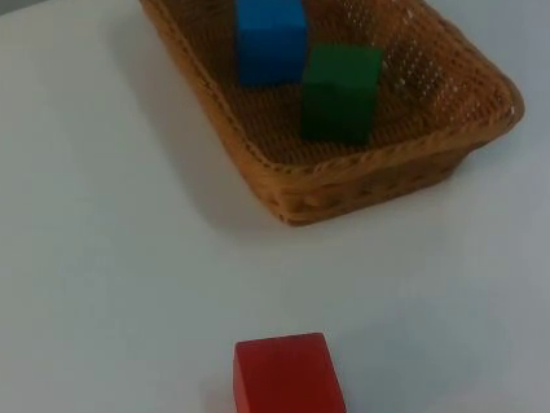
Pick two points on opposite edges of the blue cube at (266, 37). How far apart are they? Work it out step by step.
Actual span ≈ 5.3 cm
Opposite edges: (235, 40), (306, 35)
Span in pixels = √((306 - 235)² + (40 - 35)²) = 71 px
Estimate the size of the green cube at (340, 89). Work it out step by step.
Actual span ≈ 6.7 cm
Opposite edges: (335, 141), (345, 45)
Span in pixels = √((345 - 335)² + (141 - 45)²) = 97 px
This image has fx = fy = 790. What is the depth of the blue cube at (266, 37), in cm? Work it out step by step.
Distance from the camera = focal length · actual span / span in pixels = 790 · 5.3 / 71 = 59.0 cm
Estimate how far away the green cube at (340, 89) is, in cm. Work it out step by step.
Distance from the camera = focal length · actual span / span in pixels = 790 · 6.7 / 97 = 54.6 cm
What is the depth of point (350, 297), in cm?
50.9
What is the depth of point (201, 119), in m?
0.63
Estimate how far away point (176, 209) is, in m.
0.56
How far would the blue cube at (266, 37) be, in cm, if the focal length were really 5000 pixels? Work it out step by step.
Distance from the camera = focal length · actual span / span in pixels = 5000 · 5.3 / 71 = 373.2 cm
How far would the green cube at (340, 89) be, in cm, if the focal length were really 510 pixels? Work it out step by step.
Distance from the camera = focal length · actual span / span in pixels = 510 · 6.7 / 97 = 35.2 cm
